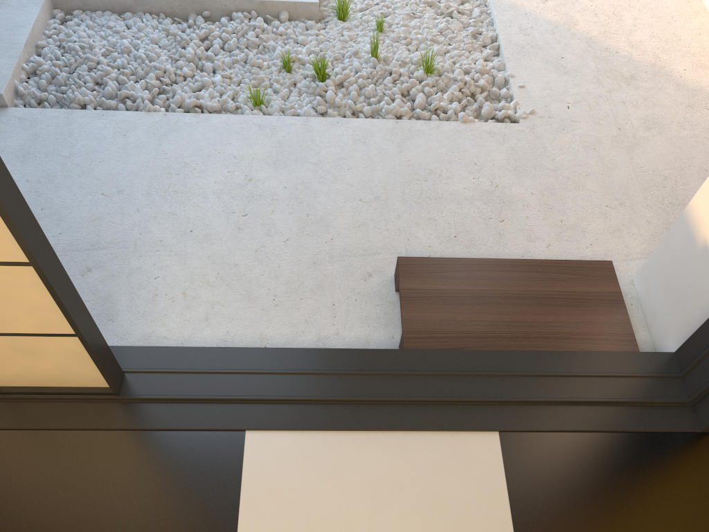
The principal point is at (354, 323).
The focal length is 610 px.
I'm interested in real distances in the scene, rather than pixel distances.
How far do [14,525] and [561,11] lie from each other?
306 centimetres

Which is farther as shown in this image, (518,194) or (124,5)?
(124,5)

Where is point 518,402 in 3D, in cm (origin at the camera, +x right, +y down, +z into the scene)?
(44, 21, 165)

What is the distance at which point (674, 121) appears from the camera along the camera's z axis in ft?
8.34

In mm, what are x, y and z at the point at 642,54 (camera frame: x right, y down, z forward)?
(1310, -1226, 2784)

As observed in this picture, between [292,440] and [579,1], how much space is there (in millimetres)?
2675

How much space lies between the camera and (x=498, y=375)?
1.68 meters

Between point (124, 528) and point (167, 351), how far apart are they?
18.7 inches

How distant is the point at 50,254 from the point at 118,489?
2.02 feet

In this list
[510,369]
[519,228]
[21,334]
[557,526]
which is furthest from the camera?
[519,228]

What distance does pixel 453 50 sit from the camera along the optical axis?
2.77 meters

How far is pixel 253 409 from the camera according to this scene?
161 cm

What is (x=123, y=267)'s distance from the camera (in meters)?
2.00

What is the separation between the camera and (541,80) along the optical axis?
264 cm

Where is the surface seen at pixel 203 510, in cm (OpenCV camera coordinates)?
(-36, 45, 147)

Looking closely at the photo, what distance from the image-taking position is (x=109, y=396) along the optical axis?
1.59 metres

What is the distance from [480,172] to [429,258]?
572 millimetres

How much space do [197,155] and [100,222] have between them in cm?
44

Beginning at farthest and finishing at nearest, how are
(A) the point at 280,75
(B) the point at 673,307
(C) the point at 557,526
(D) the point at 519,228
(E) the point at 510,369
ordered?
(A) the point at 280,75
(D) the point at 519,228
(B) the point at 673,307
(E) the point at 510,369
(C) the point at 557,526

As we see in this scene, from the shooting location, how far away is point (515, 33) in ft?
9.25

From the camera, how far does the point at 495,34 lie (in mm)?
2832

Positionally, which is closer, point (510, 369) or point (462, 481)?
point (462, 481)
